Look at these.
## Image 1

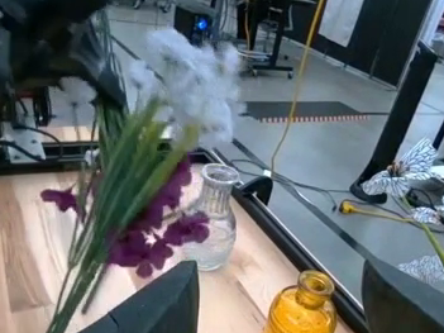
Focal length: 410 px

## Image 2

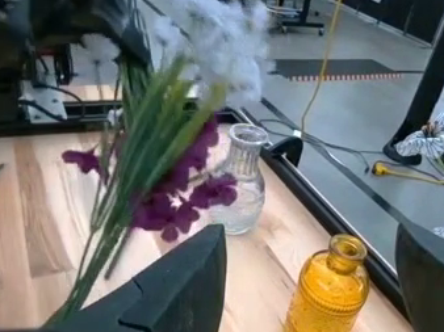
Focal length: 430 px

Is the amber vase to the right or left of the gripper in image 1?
right

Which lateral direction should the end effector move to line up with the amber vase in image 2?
right

